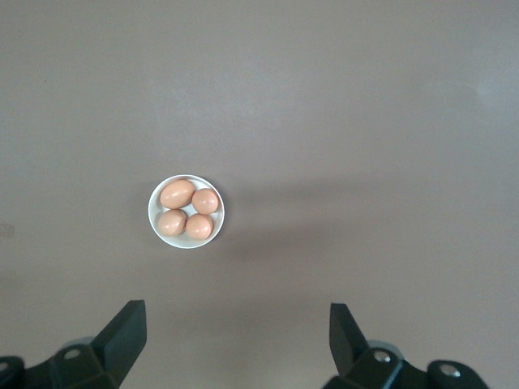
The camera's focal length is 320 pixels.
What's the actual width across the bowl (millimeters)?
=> 121 millimetres.
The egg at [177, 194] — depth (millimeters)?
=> 496 millimetres.
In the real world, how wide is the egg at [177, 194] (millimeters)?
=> 59 millimetres.
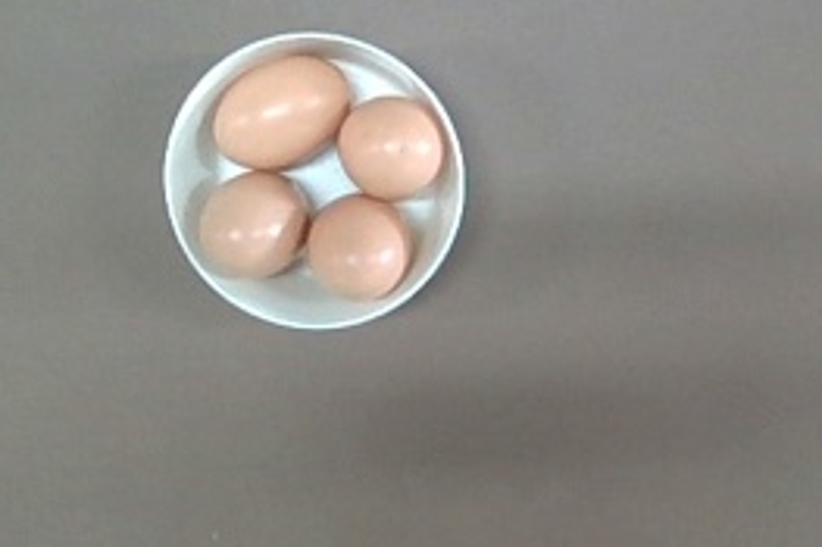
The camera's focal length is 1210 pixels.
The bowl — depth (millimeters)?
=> 498 millimetres.
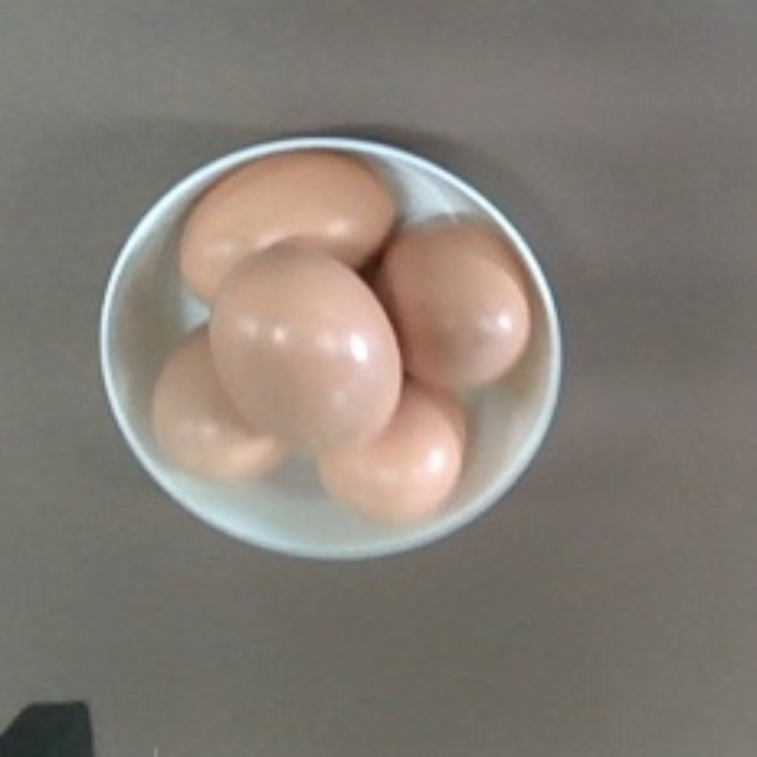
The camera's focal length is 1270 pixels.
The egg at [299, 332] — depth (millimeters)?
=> 308 millimetres.
